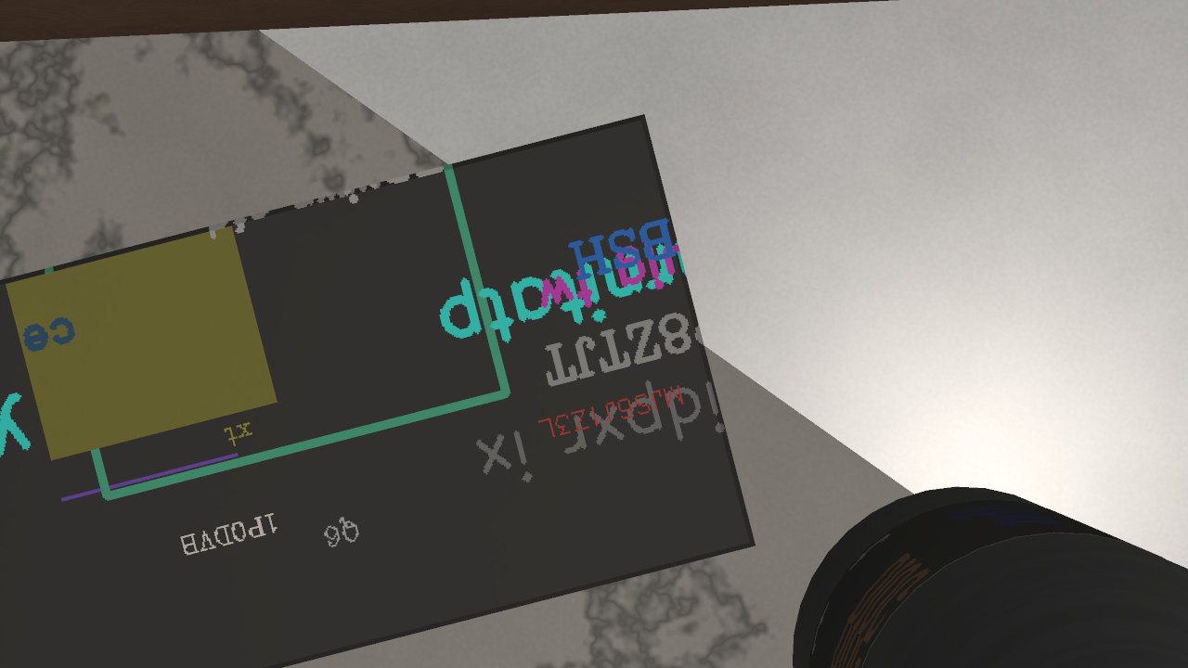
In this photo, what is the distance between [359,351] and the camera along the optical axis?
0.467 m

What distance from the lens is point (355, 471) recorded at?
46.7 cm

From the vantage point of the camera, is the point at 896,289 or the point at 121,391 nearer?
the point at 121,391

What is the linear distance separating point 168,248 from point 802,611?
13.6 cm

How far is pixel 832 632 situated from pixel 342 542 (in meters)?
0.077

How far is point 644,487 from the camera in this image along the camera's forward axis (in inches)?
18.39

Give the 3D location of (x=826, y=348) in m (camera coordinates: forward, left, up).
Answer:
(0.541, -0.041, -0.003)

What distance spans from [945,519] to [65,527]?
5.36 inches

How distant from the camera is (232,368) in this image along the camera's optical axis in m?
0.467

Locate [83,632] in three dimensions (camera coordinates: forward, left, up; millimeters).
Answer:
(467, 78, -45)

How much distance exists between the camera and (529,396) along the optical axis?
0.467m

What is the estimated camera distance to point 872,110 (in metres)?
0.541

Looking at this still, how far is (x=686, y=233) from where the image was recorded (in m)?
0.541

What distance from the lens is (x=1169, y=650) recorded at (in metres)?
0.375

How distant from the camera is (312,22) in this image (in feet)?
1.747

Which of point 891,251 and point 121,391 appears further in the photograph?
point 891,251

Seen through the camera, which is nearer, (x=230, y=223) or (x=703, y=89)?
(x=230, y=223)

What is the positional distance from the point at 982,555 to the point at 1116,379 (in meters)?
0.131

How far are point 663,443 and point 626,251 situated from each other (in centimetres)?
3.0

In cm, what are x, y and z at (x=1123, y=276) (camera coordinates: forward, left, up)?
(54.1, -9.3, 1.0)

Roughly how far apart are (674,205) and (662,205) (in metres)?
0.074
